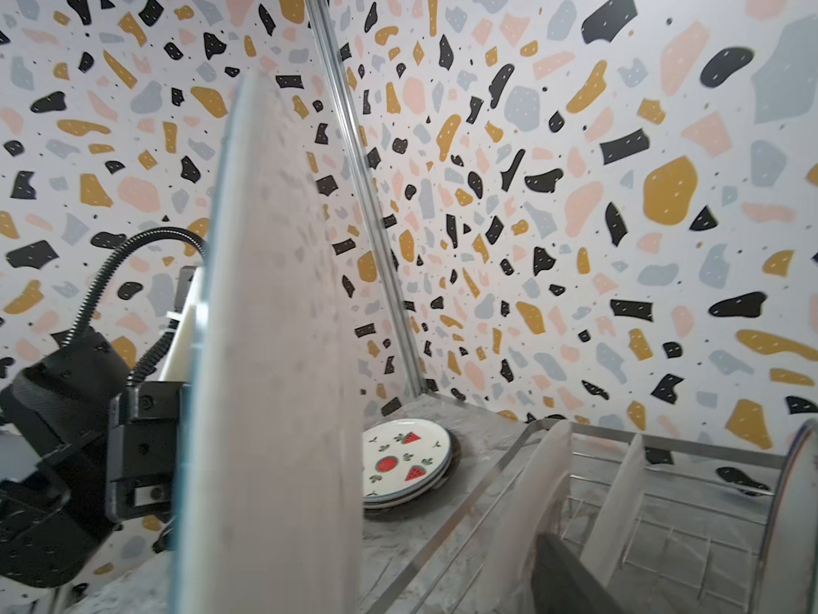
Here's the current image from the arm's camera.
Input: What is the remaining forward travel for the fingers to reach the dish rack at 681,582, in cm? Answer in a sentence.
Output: Projected onto the approach axis, the distance from the fingertips to the dish rack at 681,582 comes to 16.4 centimetres.
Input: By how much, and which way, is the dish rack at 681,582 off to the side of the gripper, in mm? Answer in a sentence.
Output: To line the gripper up with the dish rack at 681,582, it needs to move 269 millimetres to the right.
